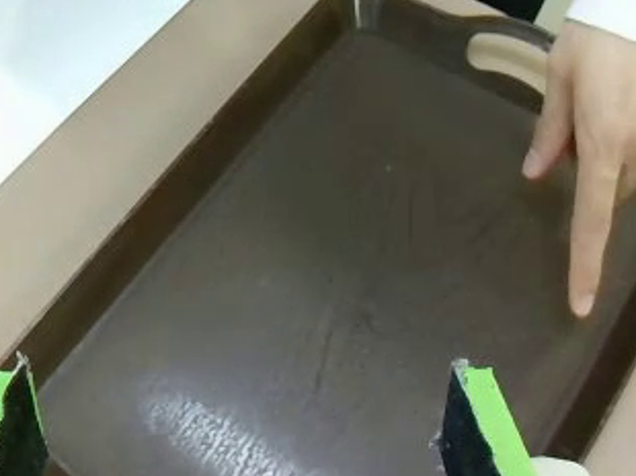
what is distance of the sheet near (5, 48) to the camera
1) 53.1 centimeters
2) 208.9 centimeters
3) 105.3 centimeters
4) 26.8 centimeters
1)
In three-dimensional space, how far apart are the sheet near (5, 48) and the spot at pixel (214, 40)?
1) 17.1 centimeters
2) 8.0 centimeters
1)
What distance is there between the spot at pixel (259, 109) and the spot at pixel (312, 310)?
1) 13.8 centimeters
2) 41.4 centimeters
3) 23.9 centimeters
1)
How far from the camera would you say the spot at pixel (392, 107) is?
1) 48.1 centimeters
2) 102.4 centimeters
1)
Please give distance of the spot at pixel (583, 95) from the spot at pixel (226, 275).
1) 22.6 centimeters
2) 38.2 centimeters
1)
Please verify whether the lens is less than 25 centimeters from the spot at pixel (117, 64).
1) Yes
2) No
2)
